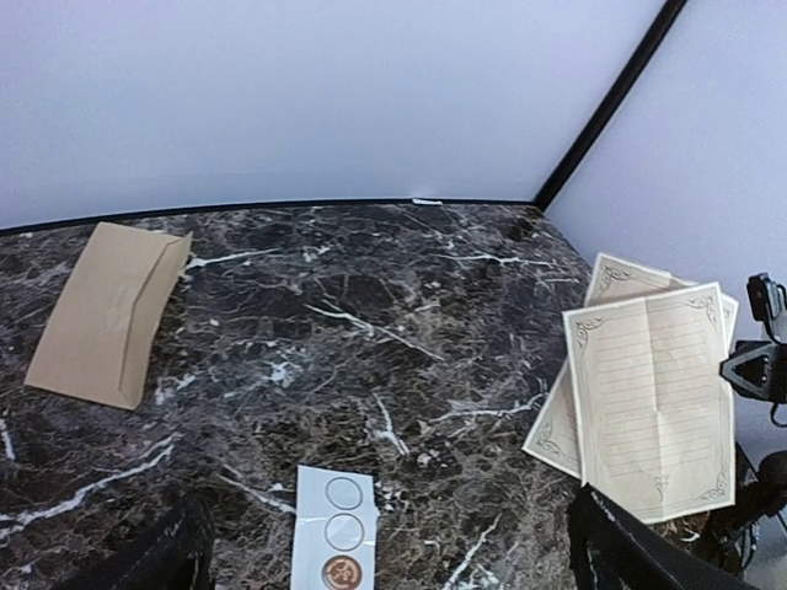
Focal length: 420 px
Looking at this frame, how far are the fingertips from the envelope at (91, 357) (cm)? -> It's 34 centimetres.
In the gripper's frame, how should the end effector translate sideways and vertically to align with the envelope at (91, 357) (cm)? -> The in-plane displacement from the gripper axis to the envelope at (91, 357) amounts to 26 centimetres to the left and 9 centimetres down.
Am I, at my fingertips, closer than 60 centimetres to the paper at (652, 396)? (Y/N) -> Y.
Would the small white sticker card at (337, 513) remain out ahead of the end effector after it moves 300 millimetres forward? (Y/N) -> N.
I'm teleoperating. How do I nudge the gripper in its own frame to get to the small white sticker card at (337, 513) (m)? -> Shift 0.04 metres to the left, 0.20 metres down and 0.15 metres forward.
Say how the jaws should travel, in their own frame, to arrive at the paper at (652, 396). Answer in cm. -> In the tool frame, the offset from the fingertips to the paper at (652, 396) is 29 centimetres to the right, 17 centimetres down and 25 centimetres forward.
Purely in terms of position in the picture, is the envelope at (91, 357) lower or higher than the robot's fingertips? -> The envelope at (91, 357) is higher in the picture.
